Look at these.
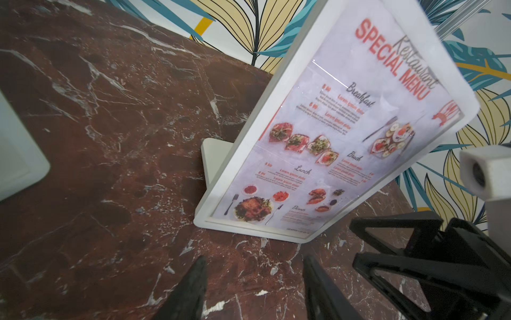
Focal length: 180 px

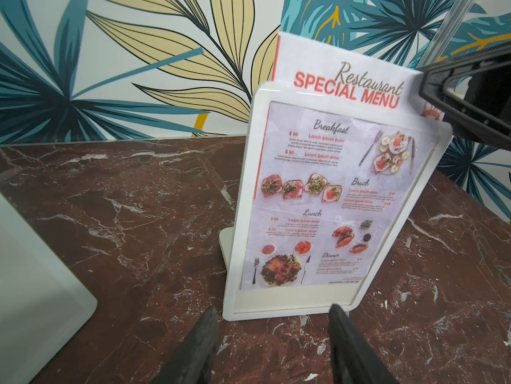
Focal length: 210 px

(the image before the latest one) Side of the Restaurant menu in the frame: right.
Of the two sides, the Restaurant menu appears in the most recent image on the right.
